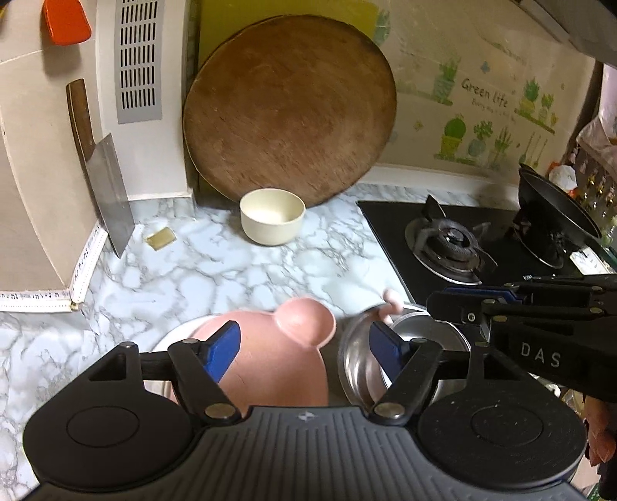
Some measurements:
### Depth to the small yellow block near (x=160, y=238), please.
Estimated at 47.1 cm.

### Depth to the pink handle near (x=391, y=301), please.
Estimated at 32.9 cm.

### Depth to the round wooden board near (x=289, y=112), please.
Estimated at 44.0 cm.

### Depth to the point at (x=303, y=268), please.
Estimated at 48.2 cm.

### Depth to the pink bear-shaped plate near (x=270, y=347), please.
Estimated at 33.2 cm.

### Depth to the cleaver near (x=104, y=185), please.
Estimated at 36.8 cm.

